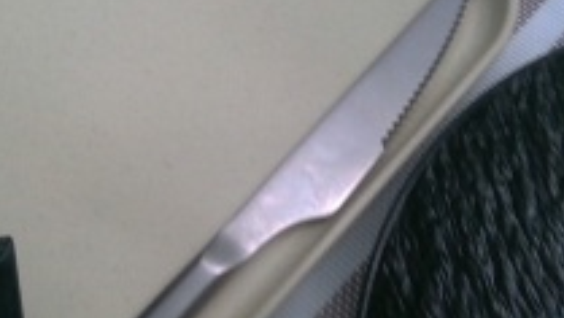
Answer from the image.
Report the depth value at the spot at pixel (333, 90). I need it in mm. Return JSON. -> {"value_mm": 186}
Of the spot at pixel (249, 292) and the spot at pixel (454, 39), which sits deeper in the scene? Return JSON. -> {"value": "spot at pixel (454, 39)"}
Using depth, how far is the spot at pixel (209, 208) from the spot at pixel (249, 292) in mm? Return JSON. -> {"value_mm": 28}
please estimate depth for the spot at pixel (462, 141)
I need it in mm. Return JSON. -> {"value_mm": 157}
